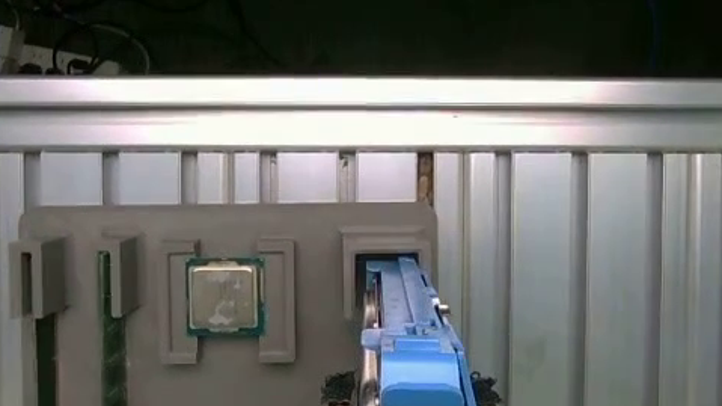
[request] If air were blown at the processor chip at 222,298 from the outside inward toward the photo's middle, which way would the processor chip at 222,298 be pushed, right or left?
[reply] right
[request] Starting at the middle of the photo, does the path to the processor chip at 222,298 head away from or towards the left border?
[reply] towards
